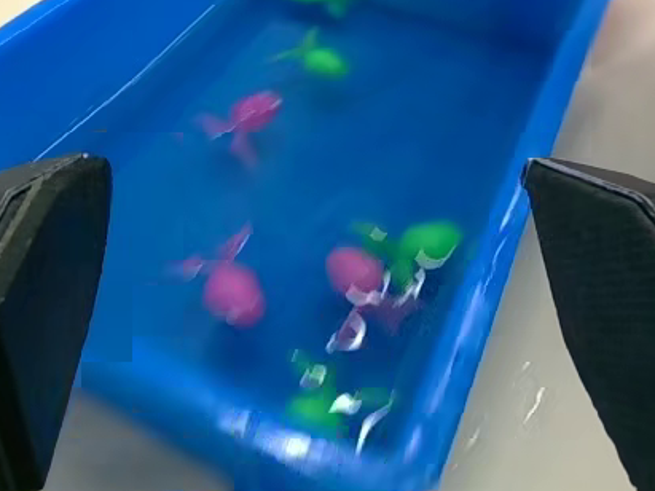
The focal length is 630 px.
Q1. Given the surface at (281, 21) and the surface at (317, 450), return the one farther from the camera.
A1. The surface at (281, 21)

Q2. Estimate the distance between the camera and the surface at (61, 177).
A2. 7.4 centimetres

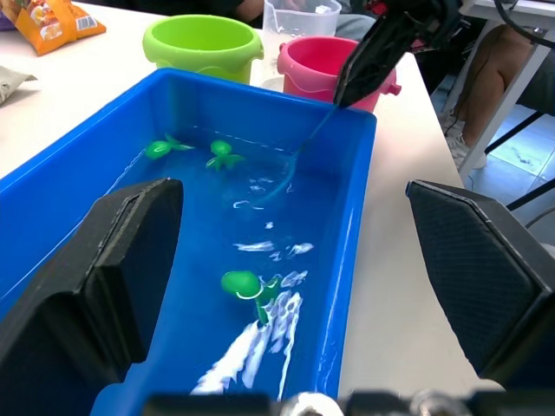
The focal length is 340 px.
Q3. Given the surface at (442, 34) and the surface at (127, 342), return the one farther from the camera.
A3. The surface at (442, 34)

Q4. Estimate the distance between the camera and the surface at (162, 83).
A4. 29.4 centimetres

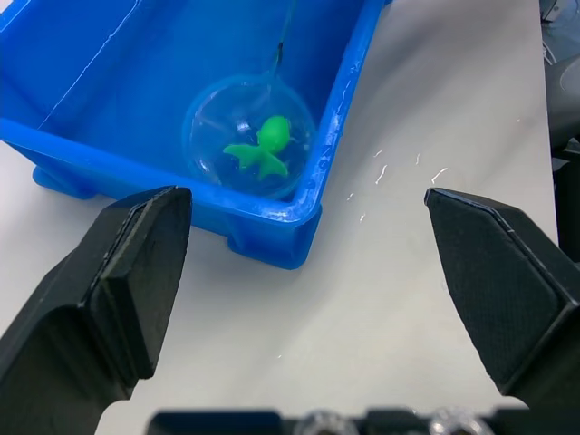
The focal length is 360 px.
Q5. Given the surface at (57, 186) and the surface at (178, 274), return the one farther from the camera.
A5. The surface at (57, 186)

Q6. Estimate the distance between the camera and the surface at (487, 293).
A6. 7.1 centimetres

